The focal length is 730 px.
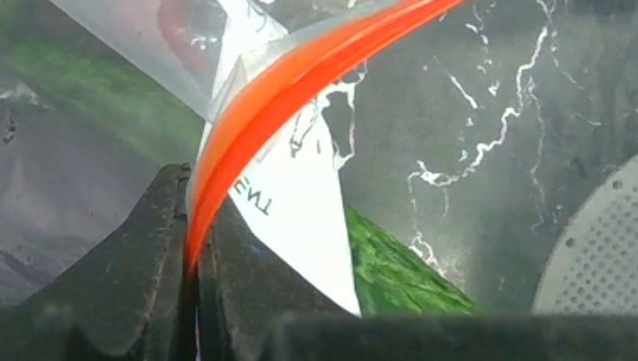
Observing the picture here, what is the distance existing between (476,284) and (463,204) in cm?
3.3

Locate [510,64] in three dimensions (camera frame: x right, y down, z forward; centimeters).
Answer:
(7.5, -4.7, 30.5)

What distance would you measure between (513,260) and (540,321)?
290mm

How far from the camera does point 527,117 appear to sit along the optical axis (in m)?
0.309

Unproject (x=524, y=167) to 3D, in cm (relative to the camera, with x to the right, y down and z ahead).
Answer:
(8.1, -0.6, 31.3)

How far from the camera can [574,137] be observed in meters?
0.315

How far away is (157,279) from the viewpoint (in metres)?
0.088

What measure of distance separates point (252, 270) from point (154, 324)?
0.020 meters

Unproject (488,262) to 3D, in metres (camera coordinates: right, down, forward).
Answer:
(0.067, 0.032, 0.316)

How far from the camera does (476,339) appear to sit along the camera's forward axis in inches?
1.39

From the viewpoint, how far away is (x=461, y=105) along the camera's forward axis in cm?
30.3

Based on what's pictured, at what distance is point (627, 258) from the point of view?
286 millimetres

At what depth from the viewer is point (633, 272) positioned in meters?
0.279

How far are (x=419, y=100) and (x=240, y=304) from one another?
228mm

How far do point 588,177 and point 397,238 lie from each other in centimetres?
8.2

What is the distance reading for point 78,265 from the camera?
0.091 meters

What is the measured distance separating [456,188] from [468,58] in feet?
0.172

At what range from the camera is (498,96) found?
30.6 cm
